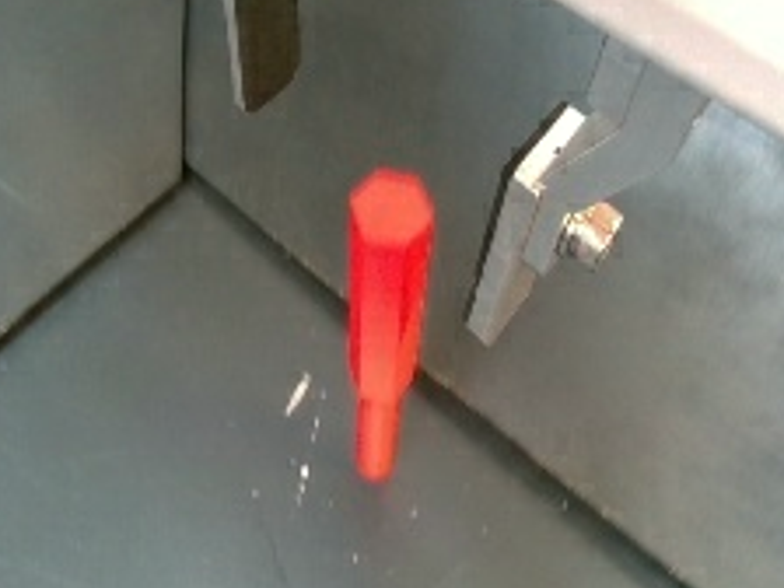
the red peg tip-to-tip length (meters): 0.10
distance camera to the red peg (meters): 0.14
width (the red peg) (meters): 0.02
